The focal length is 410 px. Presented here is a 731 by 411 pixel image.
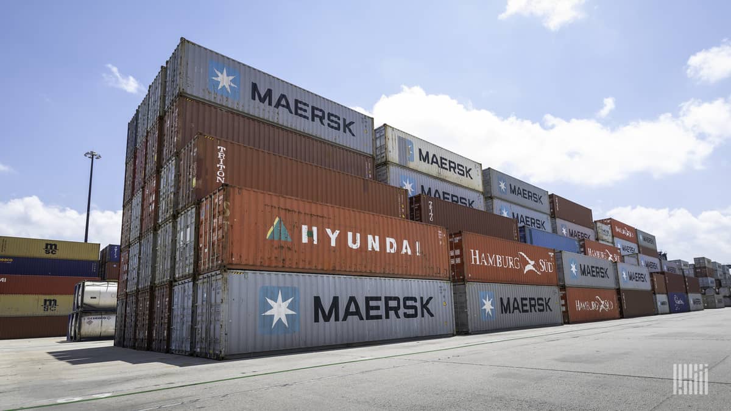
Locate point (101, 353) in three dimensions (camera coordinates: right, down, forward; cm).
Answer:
(-1132, 635, 1773)

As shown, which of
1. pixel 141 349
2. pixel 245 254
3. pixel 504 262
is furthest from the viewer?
pixel 504 262

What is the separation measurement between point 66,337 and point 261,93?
31484 mm

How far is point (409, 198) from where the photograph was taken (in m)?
24.5

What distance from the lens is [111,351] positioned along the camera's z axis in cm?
1895

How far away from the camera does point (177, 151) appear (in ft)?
57.5

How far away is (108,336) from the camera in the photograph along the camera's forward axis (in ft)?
98.5

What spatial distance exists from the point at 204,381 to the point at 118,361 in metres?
7.03

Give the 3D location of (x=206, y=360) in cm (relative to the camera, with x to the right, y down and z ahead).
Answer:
(-496, 483, 1288)

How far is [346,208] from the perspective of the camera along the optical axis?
17.4 metres

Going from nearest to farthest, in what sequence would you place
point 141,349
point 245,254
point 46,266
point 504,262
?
point 245,254 < point 141,349 < point 504,262 < point 46,266

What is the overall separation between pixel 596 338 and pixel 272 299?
12.6 metres

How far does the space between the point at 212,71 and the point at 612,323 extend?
30775 millimetres

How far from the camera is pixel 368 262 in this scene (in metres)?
17.7

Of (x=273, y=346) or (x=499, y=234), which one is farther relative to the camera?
(x=499, y=234)

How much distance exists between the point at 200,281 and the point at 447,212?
15.4 metres

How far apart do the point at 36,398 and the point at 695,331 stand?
2286 centimetres

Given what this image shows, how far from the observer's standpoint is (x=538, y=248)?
29.0 metres

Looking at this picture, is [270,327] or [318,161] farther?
[318,161]

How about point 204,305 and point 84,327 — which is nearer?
point 204,305

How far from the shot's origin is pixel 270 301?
14219mm

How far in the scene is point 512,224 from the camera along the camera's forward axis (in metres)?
30.7

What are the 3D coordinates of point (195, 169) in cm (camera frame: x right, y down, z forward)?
(-654, -138, 1588)
